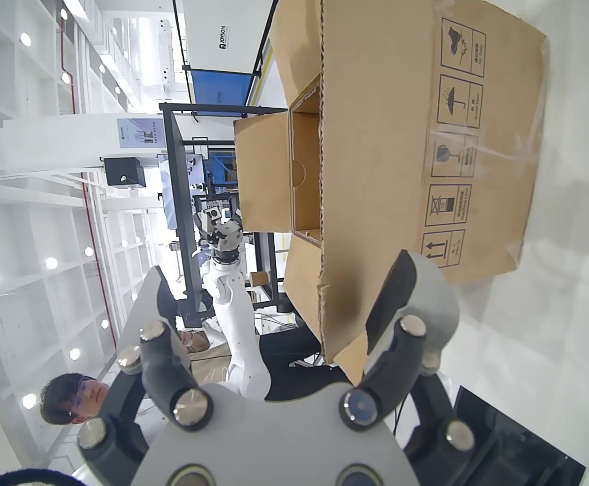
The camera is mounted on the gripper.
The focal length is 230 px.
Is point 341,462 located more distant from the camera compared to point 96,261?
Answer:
no
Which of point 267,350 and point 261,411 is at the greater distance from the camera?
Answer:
point 267,350
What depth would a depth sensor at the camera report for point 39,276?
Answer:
roughly 305 cm
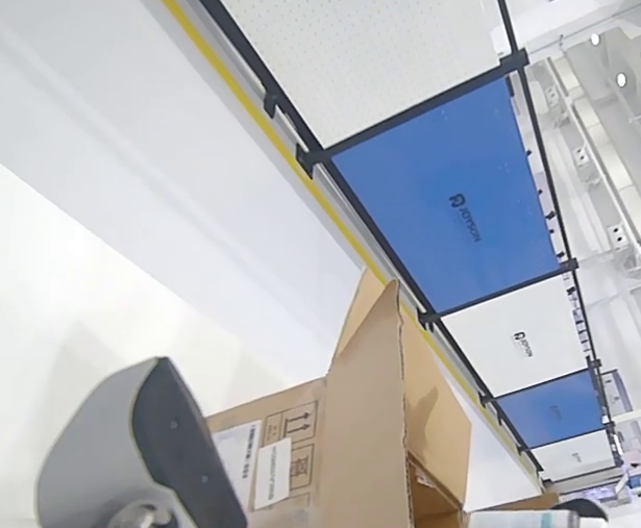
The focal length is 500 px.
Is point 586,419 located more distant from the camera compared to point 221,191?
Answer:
yes
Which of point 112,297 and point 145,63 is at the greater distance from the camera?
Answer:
point 145,63
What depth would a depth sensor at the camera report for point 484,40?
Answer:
roughly 225 cm
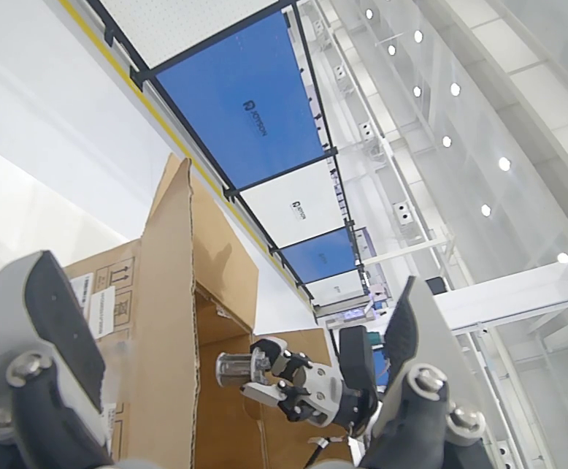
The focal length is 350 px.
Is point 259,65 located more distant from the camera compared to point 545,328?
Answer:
no
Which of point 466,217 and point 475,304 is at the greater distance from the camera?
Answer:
point 466,217
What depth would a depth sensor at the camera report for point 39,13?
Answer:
roughly 155 cm
